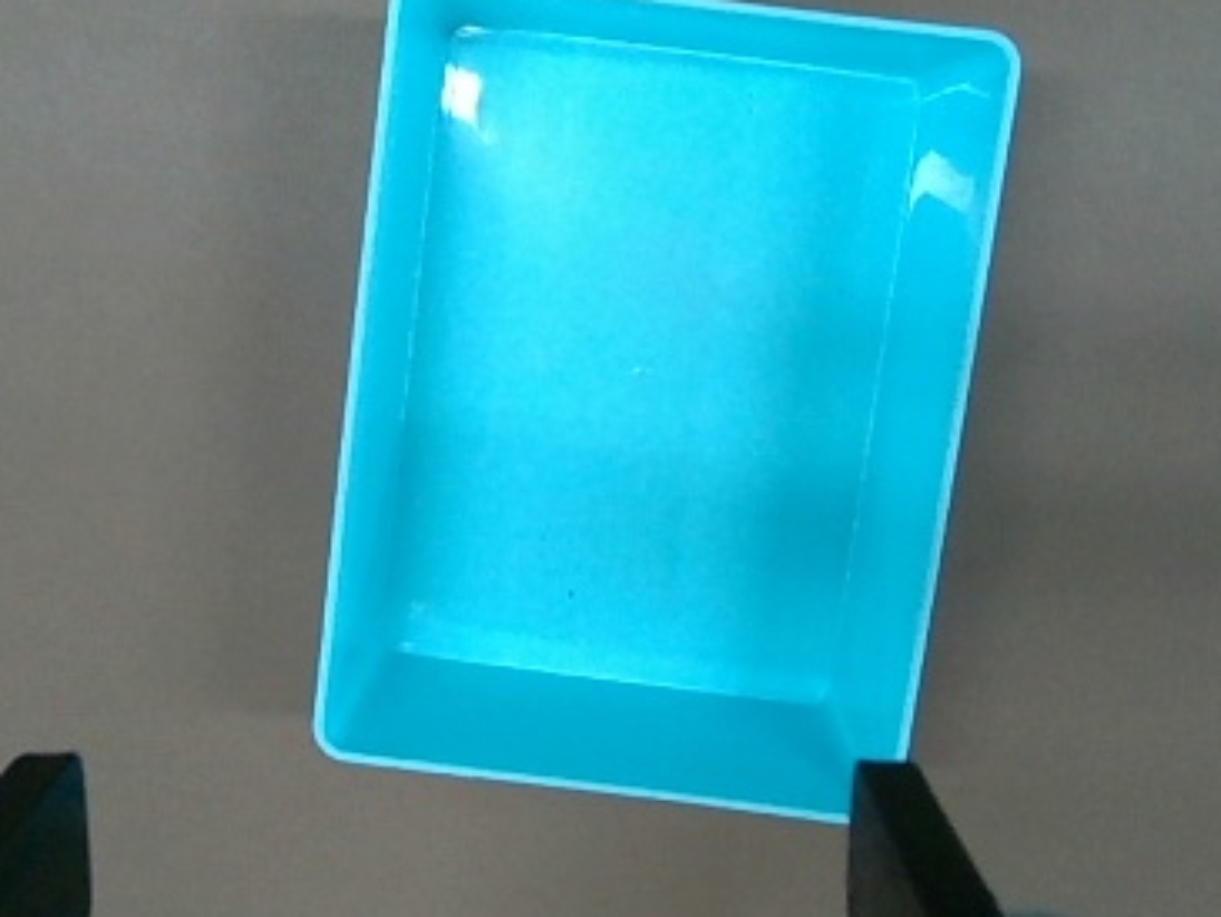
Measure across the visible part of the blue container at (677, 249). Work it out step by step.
Real size ≈ 32.4 cm
Edges: (613, 790), (708, 3)
Size in pixels = √((708 - 613)² + (790 - 3)²) = 793 px
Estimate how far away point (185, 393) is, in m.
0.62
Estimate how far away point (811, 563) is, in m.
0.62
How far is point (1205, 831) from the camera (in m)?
0.63
